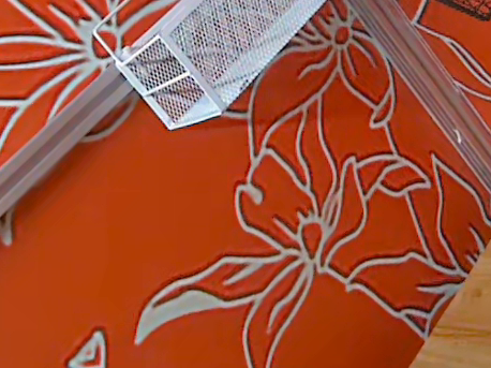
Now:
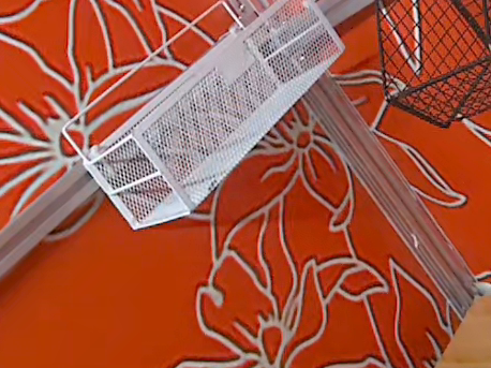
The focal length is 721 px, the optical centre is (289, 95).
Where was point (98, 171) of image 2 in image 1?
[131, 72]
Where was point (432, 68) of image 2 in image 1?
out of view
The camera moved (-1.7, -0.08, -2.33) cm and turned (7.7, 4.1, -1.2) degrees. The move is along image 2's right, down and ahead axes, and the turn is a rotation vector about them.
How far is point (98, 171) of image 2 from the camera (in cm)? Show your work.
Same point in image 1: (131, 72)
Lens distortion: small, but non-square pixels can throw off triangulation
Depth ≈ 71.0 cm
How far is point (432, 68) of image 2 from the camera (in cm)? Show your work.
Same point in image 1: out of view, so can't triangulate
Depth ≈ 77.4 cm
